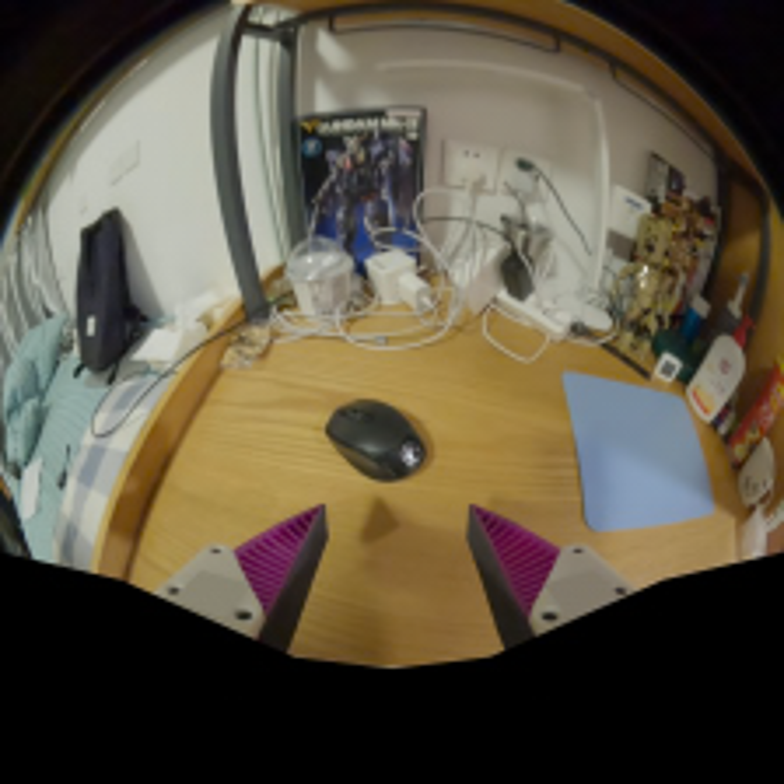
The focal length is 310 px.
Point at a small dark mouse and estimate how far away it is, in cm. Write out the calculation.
Pixel: (376, 439)
Edge pixels: (352, 464), (402, 415)
Apparent size = √((402 - 352)² + (464 - 415)²) = 70 px
Actual size ≈ 6.2 cm
Depth = focal length · actual size / apparent size = 310 · 6.2 / 70 = 27.5 cm
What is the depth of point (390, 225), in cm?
42.6
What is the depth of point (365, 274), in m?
0.488
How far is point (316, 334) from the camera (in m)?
0.401
